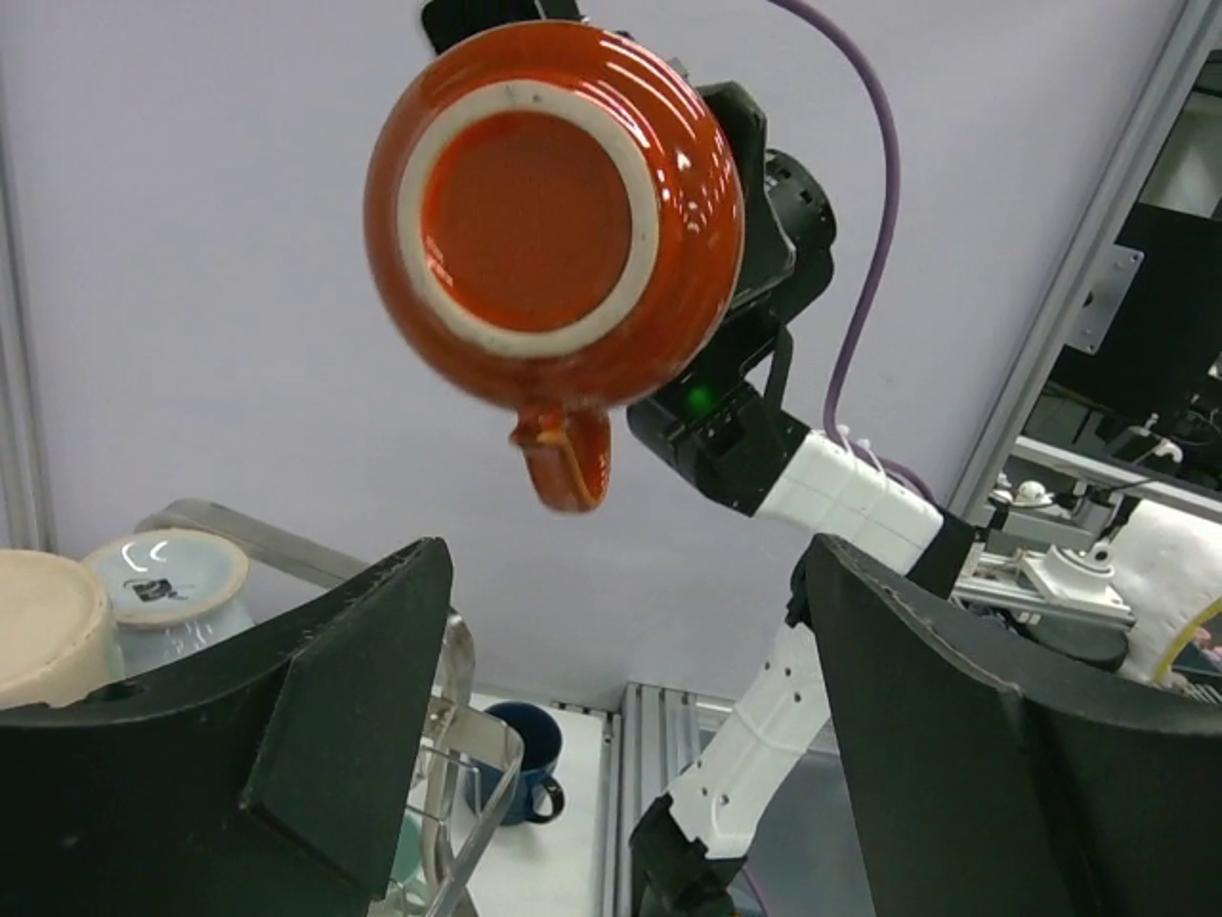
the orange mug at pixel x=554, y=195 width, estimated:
8 centimeters.
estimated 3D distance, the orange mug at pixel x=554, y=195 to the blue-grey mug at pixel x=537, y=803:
69 centimeters.
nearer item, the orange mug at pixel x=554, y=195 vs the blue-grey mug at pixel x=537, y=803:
The orange mug.
